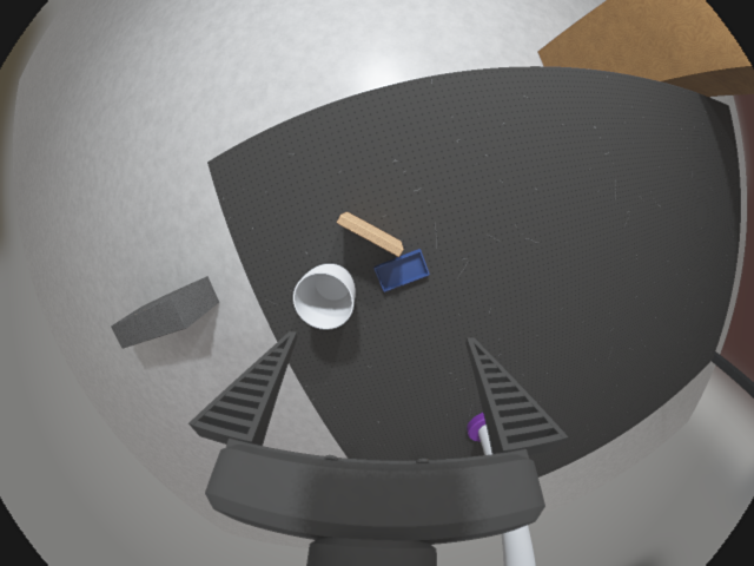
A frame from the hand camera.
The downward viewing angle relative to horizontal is 71°.
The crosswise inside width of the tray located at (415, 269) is 37 millimeters.
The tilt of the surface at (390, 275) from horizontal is 0°.
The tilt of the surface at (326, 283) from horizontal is 0°.
